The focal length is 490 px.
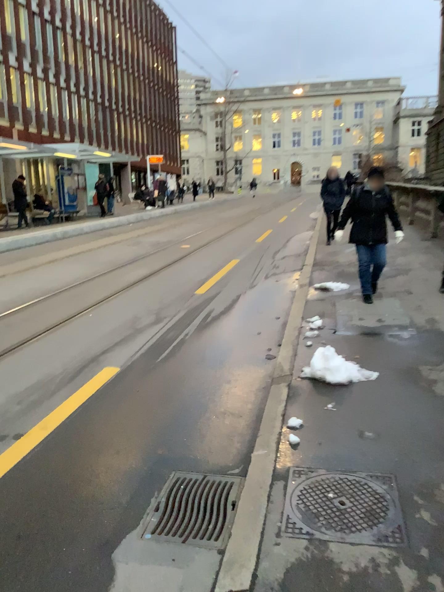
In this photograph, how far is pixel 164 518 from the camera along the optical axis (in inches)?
90.7

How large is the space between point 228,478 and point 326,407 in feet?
2.82

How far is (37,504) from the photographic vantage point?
245 cm

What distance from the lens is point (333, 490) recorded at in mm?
2309

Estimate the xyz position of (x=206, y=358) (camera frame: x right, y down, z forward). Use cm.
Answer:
(-14, 62, 441)

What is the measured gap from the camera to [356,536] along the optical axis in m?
2.00

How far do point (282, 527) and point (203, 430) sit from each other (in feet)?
3.58

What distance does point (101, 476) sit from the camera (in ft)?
8.75

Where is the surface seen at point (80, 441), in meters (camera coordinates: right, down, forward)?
(-0.87, 0.94, 3.04)

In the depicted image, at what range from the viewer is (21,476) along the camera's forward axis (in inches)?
106

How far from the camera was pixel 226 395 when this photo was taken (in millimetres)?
3619

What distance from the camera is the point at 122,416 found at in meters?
3.36

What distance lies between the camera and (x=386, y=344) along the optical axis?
13.9 ft

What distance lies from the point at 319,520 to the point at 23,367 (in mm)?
3108

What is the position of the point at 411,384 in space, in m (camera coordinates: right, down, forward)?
(1.32, 0.65, 3.40)

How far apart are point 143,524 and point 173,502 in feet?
0.71

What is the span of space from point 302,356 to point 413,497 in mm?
1895
